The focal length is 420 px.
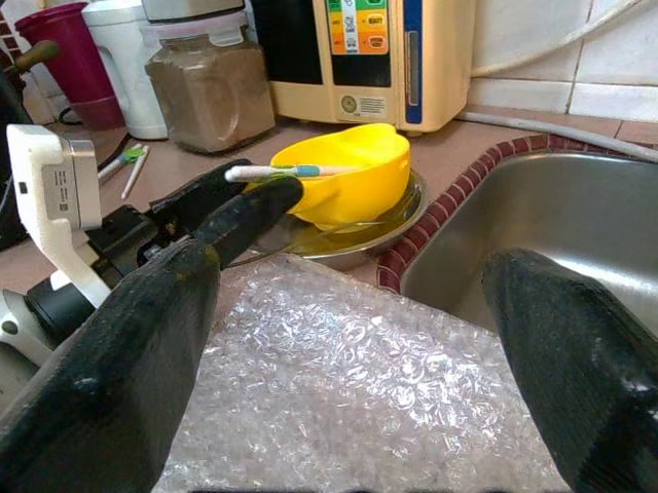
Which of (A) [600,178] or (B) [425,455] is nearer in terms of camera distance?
(B) [425,455]

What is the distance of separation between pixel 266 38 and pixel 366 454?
0.465 meters

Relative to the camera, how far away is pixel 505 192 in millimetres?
438

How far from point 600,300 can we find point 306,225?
23.7 cm

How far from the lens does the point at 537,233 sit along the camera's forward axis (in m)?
0.468

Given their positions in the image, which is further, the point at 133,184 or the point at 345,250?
the point at 133,184

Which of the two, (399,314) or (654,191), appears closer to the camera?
(399,314)

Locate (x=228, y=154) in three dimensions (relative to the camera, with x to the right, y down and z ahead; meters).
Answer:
(-0.122, -0.105, 0.501)

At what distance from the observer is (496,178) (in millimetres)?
425

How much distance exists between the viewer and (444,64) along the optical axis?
40.4 cm

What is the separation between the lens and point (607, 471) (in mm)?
61

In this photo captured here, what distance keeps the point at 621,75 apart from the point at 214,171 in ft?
1.448

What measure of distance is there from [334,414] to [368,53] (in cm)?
36.3

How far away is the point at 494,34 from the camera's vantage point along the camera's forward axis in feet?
1.606

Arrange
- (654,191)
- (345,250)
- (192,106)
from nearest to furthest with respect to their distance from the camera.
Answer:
(345,250), (654,191), (192,106)

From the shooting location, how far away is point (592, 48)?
443 mm

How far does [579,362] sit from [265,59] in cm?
50.9

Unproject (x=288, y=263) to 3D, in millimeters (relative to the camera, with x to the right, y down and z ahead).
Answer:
(-24, 13, 240)

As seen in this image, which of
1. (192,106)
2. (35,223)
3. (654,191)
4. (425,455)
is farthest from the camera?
(192,106)

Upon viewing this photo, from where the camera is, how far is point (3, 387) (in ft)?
0.584

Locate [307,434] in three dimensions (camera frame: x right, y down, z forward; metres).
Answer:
(-0.009, 0.078, 0.165)

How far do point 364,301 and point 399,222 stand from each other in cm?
10.4

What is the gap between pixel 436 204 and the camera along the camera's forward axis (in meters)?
0.357
